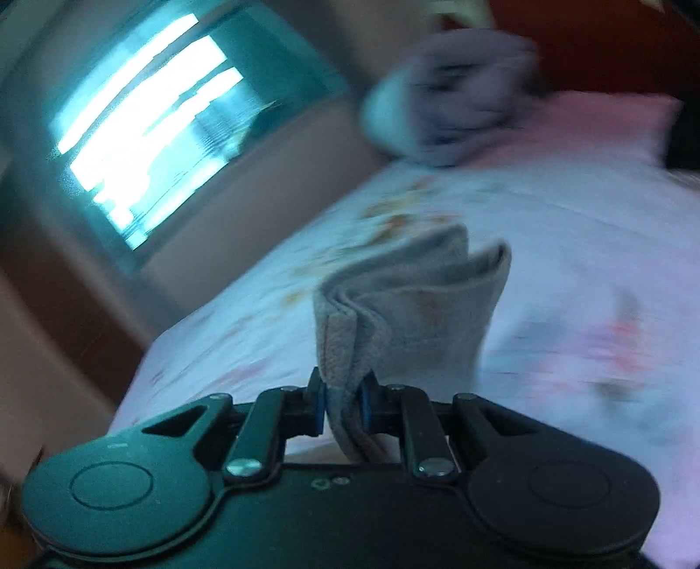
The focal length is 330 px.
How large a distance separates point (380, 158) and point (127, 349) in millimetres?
2136

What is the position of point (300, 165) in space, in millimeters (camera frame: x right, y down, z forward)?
(-264, -747, 1684)

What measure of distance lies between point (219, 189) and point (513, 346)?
1.790 meters

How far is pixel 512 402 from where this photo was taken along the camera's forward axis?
0.252 meters

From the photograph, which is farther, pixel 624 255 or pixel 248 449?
pixel 624 255

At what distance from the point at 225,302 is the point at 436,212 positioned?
3.077 feet

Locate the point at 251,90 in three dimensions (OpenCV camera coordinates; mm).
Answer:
(-574, -1243, 1573)

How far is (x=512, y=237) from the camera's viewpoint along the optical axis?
42.5 cm

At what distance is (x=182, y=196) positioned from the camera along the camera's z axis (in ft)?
5.776

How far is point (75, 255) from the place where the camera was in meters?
1.581

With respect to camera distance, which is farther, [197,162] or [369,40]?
[197,162]

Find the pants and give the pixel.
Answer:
(407,307)

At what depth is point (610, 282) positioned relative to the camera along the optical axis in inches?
10.17

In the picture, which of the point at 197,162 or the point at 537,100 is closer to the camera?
the point at 537,100

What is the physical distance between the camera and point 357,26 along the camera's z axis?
4.382 feet

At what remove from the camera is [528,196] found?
1.549 feet

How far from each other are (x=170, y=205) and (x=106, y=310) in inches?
34.31

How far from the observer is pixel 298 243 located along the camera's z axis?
3.878ft
